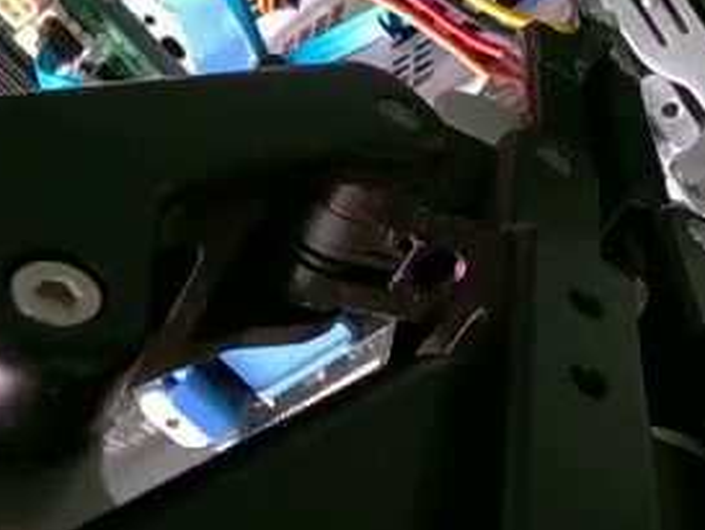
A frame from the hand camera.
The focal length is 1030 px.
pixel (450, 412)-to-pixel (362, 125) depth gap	2.3 cm
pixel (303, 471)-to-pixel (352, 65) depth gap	4.1 cm
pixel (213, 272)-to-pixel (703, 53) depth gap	6.2 cm
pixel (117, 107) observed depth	9.3 cm
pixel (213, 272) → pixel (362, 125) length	2.2 cm
